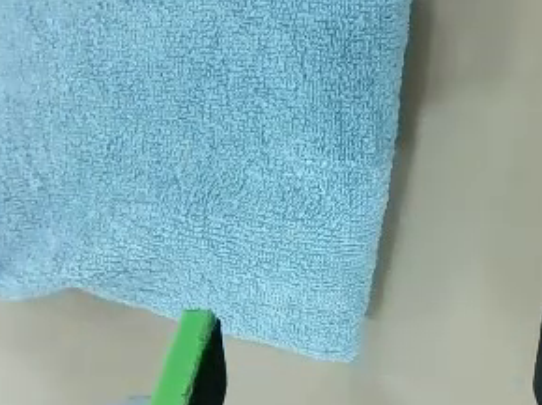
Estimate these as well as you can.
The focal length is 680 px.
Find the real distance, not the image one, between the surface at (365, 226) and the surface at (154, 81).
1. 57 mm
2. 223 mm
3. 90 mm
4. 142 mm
3

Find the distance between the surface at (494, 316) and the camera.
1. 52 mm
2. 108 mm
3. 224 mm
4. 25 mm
3

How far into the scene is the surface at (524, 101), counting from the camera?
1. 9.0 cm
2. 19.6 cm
2

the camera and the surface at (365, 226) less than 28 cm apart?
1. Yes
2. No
1

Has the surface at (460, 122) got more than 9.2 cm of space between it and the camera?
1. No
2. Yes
2

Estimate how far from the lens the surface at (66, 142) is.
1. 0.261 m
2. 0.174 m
1

